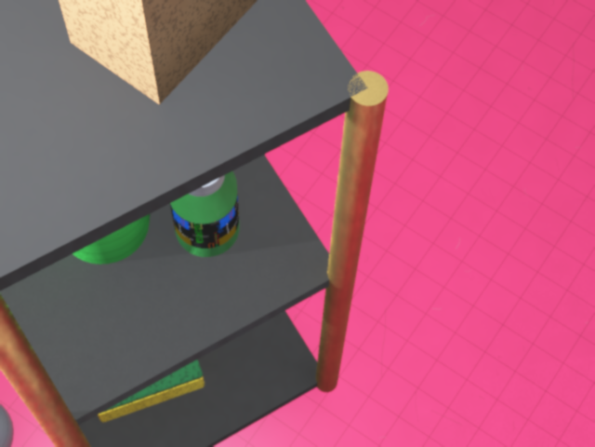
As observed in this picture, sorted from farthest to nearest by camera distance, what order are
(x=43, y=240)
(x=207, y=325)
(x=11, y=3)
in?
(x=207, y=325), (x=11, y=3), (x=43, y=240)

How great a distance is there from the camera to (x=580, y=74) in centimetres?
117.5

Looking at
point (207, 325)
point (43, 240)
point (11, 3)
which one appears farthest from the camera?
point (207, 325)

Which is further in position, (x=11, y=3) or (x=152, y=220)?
(x=152, y=220)

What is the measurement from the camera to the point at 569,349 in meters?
1.06

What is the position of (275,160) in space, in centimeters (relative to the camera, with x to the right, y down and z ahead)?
(-2.1, -6.0, 112.9)

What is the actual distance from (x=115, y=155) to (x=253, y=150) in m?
0.07

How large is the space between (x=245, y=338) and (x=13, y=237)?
1.678 feet

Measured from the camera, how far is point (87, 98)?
577mm

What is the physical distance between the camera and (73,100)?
57.6cm

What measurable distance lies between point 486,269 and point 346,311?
273mm

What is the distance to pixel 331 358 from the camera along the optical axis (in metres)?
0.95

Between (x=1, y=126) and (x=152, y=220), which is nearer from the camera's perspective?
(x=1, y=126)

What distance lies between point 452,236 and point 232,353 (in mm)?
235

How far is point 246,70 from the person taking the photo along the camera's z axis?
1.919 feet

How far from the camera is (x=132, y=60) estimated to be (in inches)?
21.82

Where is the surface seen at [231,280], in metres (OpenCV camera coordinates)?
(-0.045, 0.039, 0.801)

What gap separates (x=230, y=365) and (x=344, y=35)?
1.199 ft

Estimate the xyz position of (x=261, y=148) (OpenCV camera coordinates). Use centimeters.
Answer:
(-1.7, -3.6, 57.4)

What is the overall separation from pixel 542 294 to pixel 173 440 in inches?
14.10

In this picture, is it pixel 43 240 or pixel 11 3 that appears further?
pixel 11 3

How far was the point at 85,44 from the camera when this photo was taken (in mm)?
578

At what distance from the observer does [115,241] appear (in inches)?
30.03
